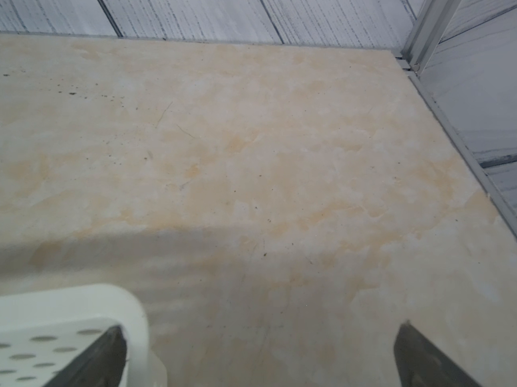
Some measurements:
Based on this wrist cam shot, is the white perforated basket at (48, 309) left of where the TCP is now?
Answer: yep
